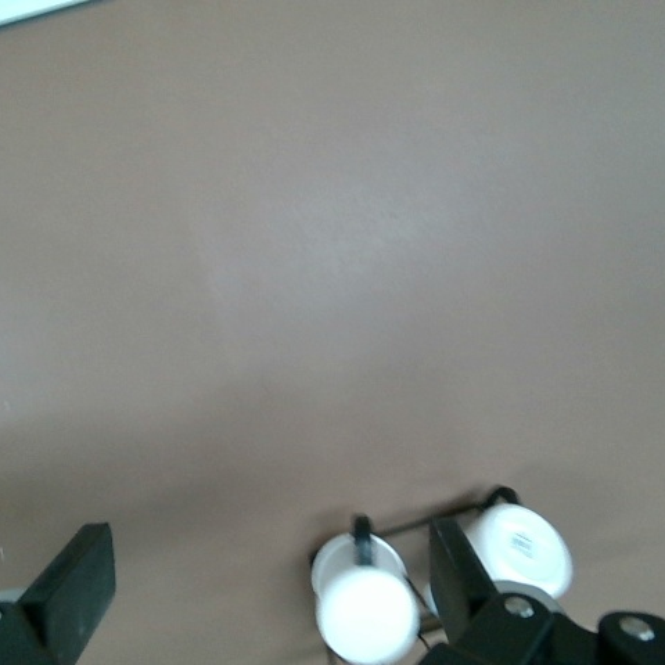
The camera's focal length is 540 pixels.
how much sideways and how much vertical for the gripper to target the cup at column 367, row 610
0.066 meters right and 0.217 meters down in the end effector's frame.
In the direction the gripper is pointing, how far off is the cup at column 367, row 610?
Close to 0.282 meters.
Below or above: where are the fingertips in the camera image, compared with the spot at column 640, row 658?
In the camera image, the fingertips are above the spot at column 640, row 658.
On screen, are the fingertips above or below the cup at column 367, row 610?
In the photo, the fingertips are above the cup at column 367, row 610.
